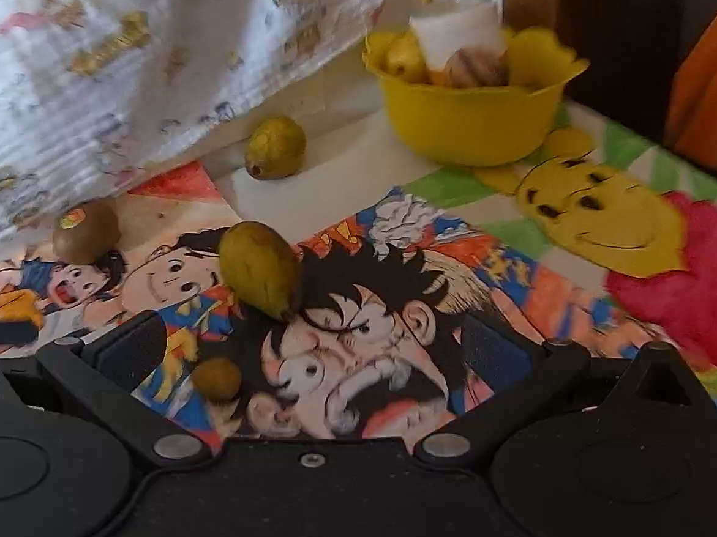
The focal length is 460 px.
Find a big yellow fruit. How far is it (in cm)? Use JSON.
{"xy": [258, 264], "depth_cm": 28.8}
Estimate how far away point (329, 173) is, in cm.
44.5
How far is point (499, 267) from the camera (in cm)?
29.8
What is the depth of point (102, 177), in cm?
37.1
